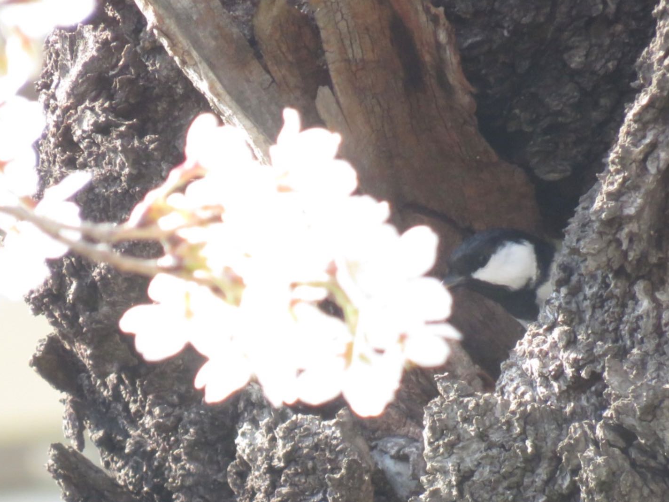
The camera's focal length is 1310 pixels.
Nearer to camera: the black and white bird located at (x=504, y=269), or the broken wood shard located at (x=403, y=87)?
the broken wood shard
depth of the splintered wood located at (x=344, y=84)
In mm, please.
346 mm
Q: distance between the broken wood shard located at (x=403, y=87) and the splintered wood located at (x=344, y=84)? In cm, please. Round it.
2 cm
